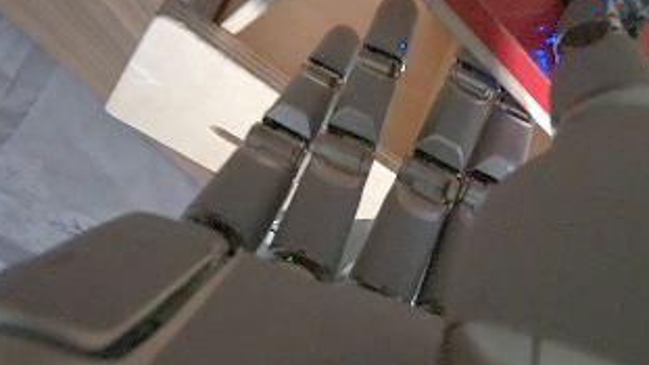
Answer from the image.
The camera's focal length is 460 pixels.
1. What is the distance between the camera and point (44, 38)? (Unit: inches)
21 inches
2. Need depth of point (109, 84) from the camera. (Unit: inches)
23 inches
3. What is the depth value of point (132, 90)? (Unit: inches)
10 inches
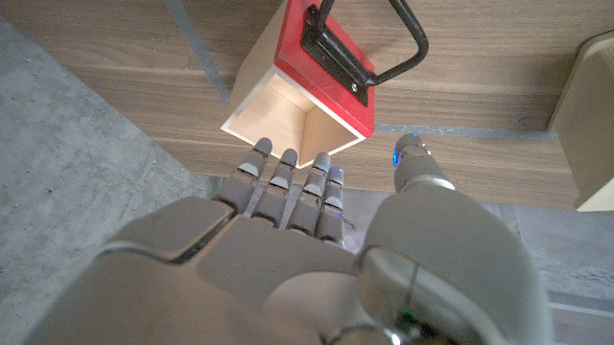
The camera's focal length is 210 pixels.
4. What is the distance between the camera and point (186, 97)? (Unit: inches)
13 inches
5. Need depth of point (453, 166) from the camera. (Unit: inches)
16 inches
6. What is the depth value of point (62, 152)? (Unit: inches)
12 inches
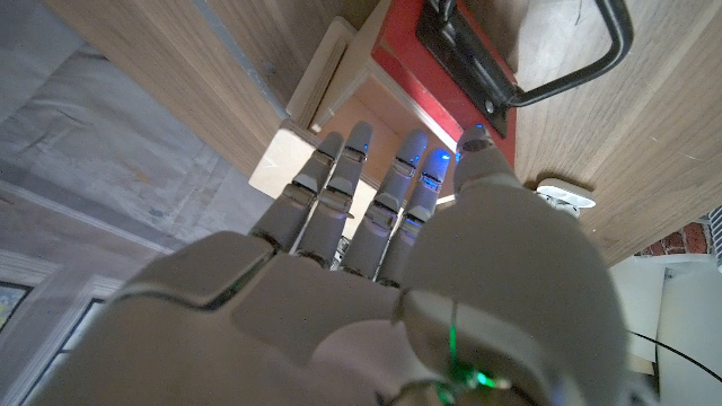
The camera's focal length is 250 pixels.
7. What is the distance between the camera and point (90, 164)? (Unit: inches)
14 inches
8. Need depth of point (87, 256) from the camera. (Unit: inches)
14 inches
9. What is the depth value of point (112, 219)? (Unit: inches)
15 inches
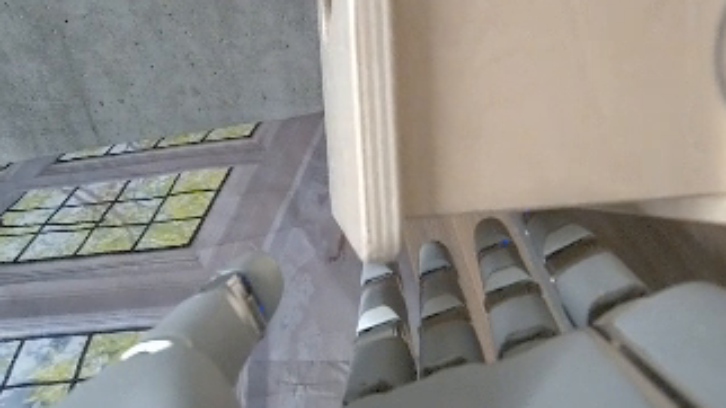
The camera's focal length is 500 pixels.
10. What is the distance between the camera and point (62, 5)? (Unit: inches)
33 inches
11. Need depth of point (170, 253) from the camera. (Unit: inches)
24 inches
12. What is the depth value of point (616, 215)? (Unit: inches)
8 inches
